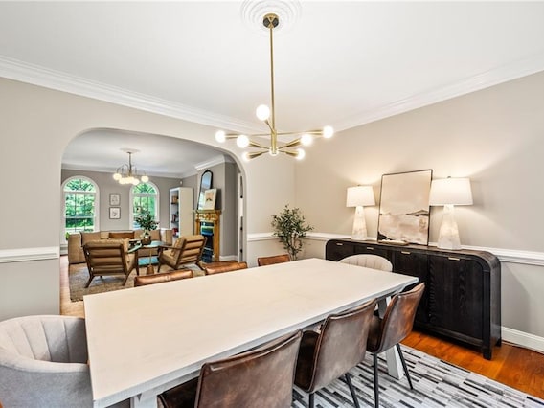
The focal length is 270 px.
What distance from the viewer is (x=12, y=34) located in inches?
80.4

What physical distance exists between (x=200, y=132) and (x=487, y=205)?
356cm

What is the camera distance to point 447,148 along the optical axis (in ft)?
10.4

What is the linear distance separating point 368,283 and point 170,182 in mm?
9255

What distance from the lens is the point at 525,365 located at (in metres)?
2.37

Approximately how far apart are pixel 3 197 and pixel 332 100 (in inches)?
147

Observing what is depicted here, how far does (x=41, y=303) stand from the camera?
260 cm

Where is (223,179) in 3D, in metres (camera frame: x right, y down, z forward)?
(-1.30, -0.65, 7.00)

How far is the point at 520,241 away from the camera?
2.69 meters

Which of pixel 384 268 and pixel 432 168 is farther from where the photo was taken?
pixel 432 168

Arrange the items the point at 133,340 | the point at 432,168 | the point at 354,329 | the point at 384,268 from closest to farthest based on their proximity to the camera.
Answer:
the point at 133,340 < the point at 354,329 < the point at 384,268 < the point at 432,168

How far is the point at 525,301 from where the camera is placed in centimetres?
267

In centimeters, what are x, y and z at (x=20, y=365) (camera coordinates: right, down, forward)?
(-90, 57, 90)

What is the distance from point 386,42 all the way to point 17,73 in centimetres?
345

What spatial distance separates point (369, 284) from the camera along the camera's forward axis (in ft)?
6.67

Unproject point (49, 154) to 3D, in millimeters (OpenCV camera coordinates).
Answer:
(-2323, -514, 2659)

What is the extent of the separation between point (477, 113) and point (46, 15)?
4022 millimetres

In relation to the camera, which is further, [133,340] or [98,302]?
[98,302]

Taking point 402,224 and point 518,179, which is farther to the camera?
point 402,224

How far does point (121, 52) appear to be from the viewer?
2319 millimetres

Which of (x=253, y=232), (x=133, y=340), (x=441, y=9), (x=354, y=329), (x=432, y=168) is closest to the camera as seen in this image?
(x=133, y=340)

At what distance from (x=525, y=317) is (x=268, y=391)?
9.59 feet

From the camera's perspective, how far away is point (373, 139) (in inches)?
153
